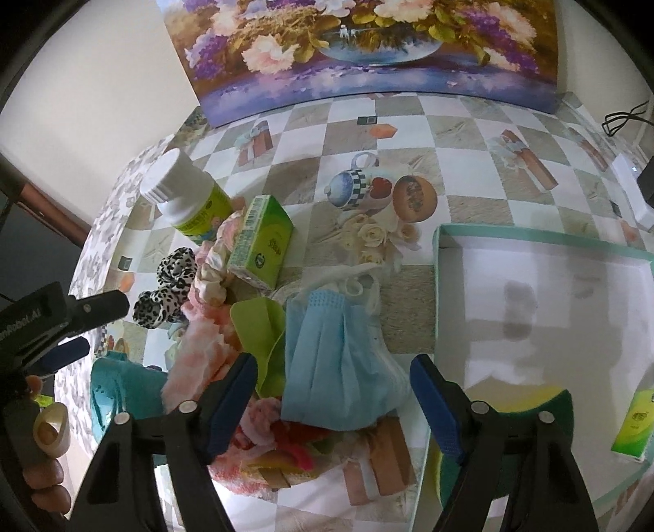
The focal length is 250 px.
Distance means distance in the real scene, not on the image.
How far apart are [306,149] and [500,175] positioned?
0.21 meters

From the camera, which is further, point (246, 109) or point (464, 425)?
point (246, 109)

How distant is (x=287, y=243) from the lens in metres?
0.22

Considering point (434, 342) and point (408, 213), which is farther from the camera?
point (408, 213)

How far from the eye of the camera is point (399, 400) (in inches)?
5.70

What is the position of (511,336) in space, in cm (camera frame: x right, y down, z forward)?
(12.8, 3.4, 14.4)

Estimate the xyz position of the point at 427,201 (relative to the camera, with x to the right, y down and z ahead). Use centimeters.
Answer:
(8.4, -7.6, 19.9)

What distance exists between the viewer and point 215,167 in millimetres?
300

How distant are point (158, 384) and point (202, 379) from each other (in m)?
0.04

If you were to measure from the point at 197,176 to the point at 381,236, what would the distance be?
0.17 metres

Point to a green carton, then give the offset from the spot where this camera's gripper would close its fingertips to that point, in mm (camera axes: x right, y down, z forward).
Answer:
[261,241], offset (-52, -70, 46)

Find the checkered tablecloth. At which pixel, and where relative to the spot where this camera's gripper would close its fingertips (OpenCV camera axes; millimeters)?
[413,122], offset (95, -231, 108)

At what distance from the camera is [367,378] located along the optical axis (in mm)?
138

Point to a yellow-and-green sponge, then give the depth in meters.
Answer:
[531, 405], 0.122 meters

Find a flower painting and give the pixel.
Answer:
(368, 53)

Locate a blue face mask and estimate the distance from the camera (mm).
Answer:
(339, 360), 135 mm

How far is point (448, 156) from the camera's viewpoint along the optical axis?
8.24 inches

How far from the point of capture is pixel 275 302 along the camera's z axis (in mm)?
191

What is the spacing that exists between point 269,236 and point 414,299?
117mm

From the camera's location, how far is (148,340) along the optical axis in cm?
22.5

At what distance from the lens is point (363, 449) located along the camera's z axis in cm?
14.8

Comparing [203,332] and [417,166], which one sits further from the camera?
[417,166]
